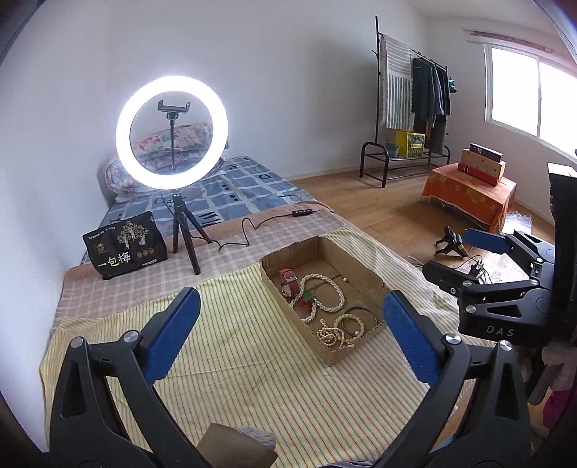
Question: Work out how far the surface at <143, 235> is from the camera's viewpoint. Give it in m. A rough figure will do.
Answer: 0.50 m

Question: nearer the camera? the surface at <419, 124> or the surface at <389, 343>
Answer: The surface at <389, 343>

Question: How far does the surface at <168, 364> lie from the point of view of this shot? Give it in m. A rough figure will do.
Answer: 0.07 m

